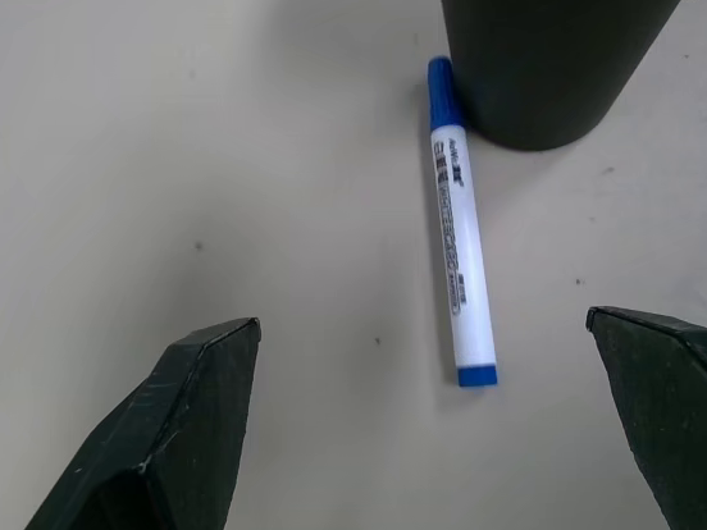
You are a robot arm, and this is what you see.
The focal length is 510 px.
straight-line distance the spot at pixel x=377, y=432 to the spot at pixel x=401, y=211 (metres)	0.081
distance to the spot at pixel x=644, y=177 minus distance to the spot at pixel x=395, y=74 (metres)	-0.028
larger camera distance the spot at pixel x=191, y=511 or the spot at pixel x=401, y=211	spot at pixel x=401, y=211
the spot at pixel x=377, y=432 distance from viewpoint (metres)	0.178
